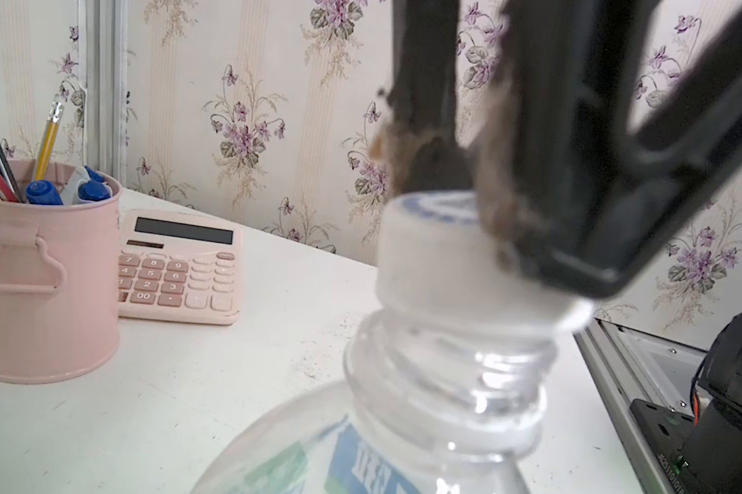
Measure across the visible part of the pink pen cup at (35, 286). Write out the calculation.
Actual size ≈ 11.1 cm
Endpoints: (32, 204), (40, 383)
Apparent size = √((40 - 32)² + (383 - 204)²) = 179 px
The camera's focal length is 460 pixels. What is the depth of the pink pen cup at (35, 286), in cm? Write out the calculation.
Depth = focal length × actual size / apparent size = 460 × 11.1 / 179 = 28.5 cm
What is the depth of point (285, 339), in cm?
41.5
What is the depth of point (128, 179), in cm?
73.1
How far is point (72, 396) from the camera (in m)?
0.295
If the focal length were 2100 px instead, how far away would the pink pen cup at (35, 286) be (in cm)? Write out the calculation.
Depth = focal length × actual size / apparent size = 2100 × 11.1 / 179 = 130.2 cm
